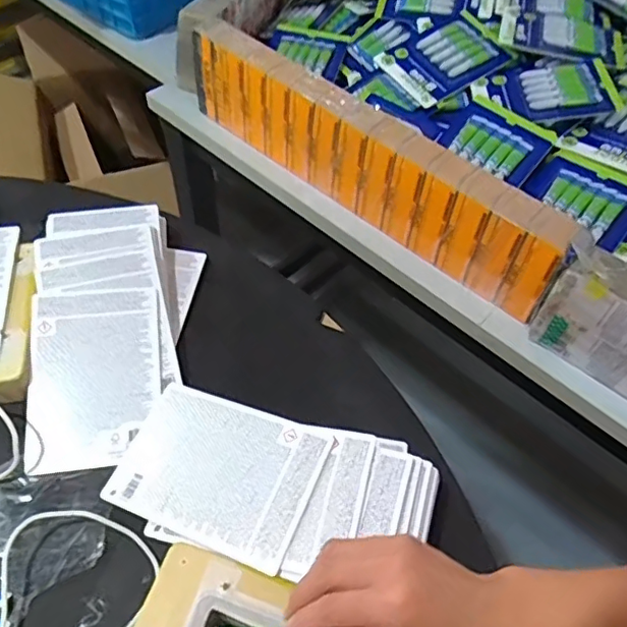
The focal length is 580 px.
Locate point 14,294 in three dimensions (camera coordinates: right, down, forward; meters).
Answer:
(-0.286, -0.018, 0.553)

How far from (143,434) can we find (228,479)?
97 millimetres

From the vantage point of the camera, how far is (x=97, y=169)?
1.327 metres

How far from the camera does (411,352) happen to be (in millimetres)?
1443

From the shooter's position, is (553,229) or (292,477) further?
(553,229)

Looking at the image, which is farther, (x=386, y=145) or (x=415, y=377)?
(x=415, y=377)

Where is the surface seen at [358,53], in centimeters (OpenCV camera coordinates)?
(6.6, -38.1, 84.5)

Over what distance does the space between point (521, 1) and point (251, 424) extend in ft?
2.481

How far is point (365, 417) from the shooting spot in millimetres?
534

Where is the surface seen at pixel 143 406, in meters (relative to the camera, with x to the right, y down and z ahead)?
(-0.155, 0.085, 0.525)

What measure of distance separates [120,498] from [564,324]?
1.427 feet

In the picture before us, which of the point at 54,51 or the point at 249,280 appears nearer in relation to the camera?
the point at 249,280

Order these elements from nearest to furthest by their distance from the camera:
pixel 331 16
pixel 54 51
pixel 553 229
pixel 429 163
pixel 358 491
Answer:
pixel 358 491 → pixel 553 229 → pixel 429 163 → pixel 331 16 → pixel 54 51

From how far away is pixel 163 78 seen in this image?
0.891 metres

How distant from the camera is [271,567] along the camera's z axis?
425 mm

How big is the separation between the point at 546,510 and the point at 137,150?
4.070ft

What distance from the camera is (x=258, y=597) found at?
16.25 inches

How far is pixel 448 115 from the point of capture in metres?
0.768

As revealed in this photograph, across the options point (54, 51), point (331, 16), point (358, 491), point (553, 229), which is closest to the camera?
point (358, 491)

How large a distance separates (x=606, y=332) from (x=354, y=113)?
33.4 centimetres

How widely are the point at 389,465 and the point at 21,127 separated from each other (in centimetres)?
122.3

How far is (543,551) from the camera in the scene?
46.56 inches

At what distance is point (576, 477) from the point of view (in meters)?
1.316
